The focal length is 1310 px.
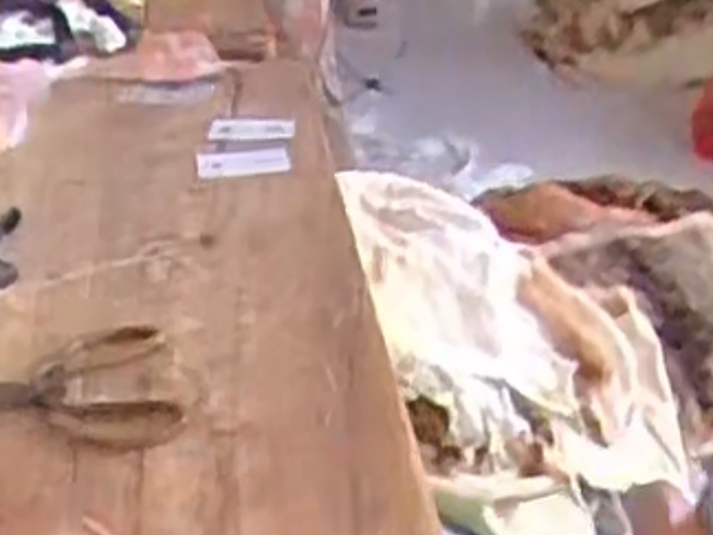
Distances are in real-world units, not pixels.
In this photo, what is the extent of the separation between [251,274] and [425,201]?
2.130 feet

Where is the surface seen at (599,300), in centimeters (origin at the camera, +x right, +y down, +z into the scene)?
(30.1, 4.2, 165.4)

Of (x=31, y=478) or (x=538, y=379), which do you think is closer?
(x=31, y=478)

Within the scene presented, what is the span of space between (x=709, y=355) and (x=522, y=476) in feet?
2.063

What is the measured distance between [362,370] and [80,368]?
0.633ft

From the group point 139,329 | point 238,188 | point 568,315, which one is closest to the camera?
point 139,329

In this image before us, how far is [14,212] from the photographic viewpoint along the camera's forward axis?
106.5 cm

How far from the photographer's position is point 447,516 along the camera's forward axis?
141.1 cm

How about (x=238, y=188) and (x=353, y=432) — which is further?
(x=238, y=188)

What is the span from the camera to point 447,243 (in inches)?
60.27

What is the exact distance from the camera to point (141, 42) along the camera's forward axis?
1495 millimetres

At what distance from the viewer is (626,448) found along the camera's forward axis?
5.208 ft

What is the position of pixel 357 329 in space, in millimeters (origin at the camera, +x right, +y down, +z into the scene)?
(1, 43, 908)

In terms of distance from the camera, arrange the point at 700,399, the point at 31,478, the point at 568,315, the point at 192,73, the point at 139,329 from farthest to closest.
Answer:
the point at 700,399
the point at 568,315
the point at 192,73
the point at 139,329
the point at 31,478

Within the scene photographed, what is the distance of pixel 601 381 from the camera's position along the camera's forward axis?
5.253 feet

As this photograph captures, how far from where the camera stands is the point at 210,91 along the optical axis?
1344 mm

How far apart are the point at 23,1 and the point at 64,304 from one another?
65.6cm

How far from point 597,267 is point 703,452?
0.385 m

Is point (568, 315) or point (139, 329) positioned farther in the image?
point (568, 315)

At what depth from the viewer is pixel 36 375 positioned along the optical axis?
0.875 metres

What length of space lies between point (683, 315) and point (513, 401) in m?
0.698

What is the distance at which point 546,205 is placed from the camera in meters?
2.196

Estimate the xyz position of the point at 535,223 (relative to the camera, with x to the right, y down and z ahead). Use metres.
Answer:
(0.289, -0.070, 2.155)
